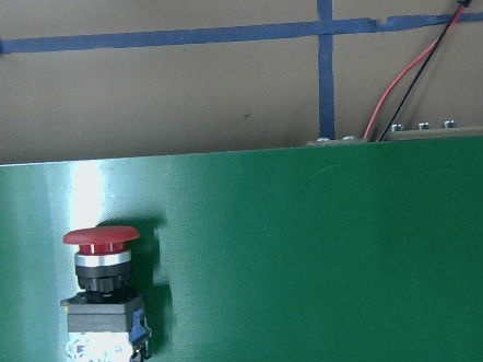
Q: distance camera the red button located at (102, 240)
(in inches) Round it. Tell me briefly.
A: The estimated depth of the red button located at (102, 240) from the camera is 11in.
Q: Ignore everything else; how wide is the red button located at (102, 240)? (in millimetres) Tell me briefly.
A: The true width of the red button located at (102, 240) is 16mm.
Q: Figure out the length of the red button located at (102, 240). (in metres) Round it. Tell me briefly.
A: The true length of the red button located at (102, 240), not its pixel size, is 0.04m.
